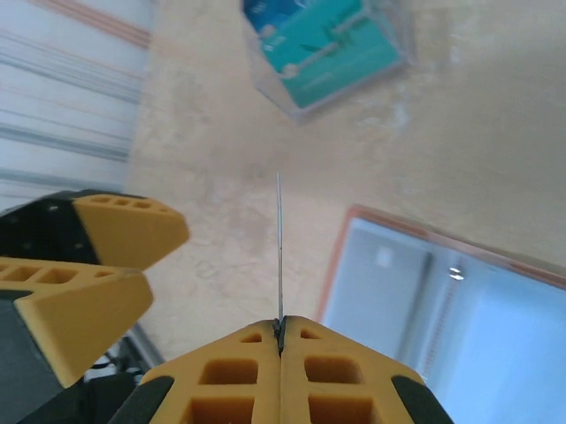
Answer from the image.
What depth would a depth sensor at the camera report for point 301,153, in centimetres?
28.3 cm
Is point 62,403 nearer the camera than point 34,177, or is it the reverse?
Point 62,403
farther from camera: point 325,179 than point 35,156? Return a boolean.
False
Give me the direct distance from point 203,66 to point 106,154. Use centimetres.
33.8 cm
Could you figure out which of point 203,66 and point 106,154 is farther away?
Point 106,154
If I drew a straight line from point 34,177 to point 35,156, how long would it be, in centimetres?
3.6 cm
